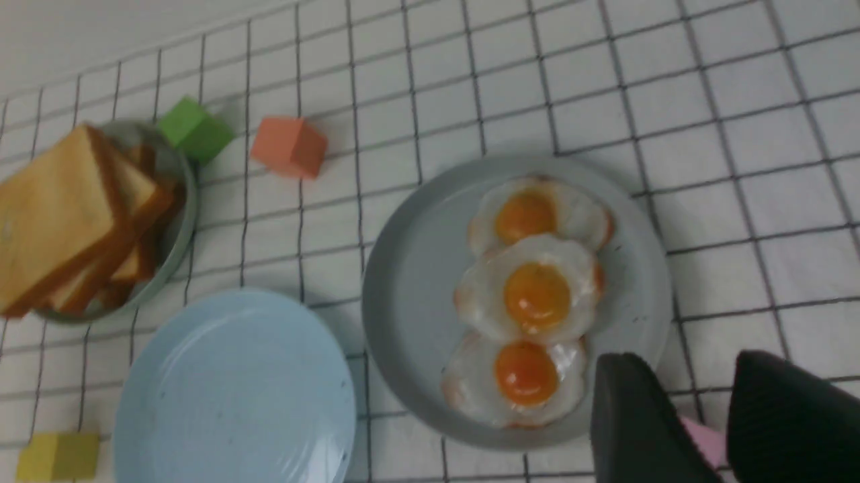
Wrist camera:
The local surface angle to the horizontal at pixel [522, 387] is 14°.
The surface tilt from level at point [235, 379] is 1°.
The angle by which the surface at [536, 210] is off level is 10°.
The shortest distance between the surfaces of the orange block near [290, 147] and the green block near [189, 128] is 5.3 centimeters.
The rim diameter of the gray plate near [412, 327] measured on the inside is 17.0 centimeters.
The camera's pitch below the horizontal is 61°.
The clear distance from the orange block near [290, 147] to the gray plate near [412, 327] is 8.3 centimeters.
